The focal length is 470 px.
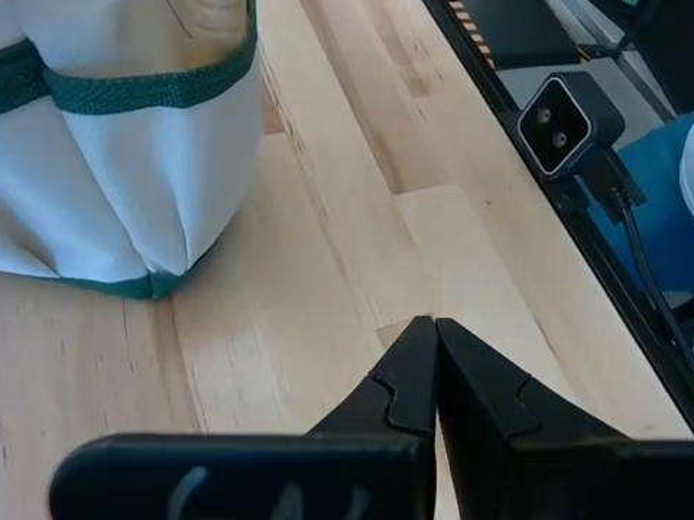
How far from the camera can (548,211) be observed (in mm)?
274

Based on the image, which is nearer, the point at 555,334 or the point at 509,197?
the point at 555,334

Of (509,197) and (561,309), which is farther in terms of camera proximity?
(509,197)

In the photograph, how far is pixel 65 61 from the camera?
127mm

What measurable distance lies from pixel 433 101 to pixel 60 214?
0.224 metres

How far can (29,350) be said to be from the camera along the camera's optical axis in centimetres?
20.0

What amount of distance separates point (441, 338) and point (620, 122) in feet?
0.718

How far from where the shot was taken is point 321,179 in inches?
10.29

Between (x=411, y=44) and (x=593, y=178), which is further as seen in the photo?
(x=411, y=44)

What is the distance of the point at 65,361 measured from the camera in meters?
0.200

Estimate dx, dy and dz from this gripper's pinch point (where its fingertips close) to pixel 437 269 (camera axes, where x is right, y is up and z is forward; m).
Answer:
(0.028, 0.015, 0.136)

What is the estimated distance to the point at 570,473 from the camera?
0.041 metres

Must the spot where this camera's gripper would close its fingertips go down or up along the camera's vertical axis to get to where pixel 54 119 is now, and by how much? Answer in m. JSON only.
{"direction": "up", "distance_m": 0.060}

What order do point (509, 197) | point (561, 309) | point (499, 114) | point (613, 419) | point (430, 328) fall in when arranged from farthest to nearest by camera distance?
1. point (499, 114)
2. point (509, 197)
3. point (561, 309)
4. point (613, 419)
5. point (430, 328)

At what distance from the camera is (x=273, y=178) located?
257mm

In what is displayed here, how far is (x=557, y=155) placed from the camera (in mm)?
262

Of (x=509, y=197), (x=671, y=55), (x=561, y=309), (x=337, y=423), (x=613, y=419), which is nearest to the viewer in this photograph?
(x=337, y=423)

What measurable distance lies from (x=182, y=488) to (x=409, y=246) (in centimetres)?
21.9

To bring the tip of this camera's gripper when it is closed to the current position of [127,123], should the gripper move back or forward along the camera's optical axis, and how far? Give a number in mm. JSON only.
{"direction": "forward", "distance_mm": 32}

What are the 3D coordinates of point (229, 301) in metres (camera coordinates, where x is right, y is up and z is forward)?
(-0.054, -0.019, 0.221)

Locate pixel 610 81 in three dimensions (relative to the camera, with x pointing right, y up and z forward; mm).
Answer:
(1013, 687, 1706)

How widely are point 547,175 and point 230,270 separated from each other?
189mm

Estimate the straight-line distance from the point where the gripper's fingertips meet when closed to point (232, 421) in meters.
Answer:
0.120

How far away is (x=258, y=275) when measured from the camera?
229 millimetres

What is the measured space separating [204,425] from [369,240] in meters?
0.116

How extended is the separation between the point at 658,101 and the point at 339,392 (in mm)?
2013

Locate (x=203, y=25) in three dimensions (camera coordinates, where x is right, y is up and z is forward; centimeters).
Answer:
(-3.9, 6.5, 13.3)
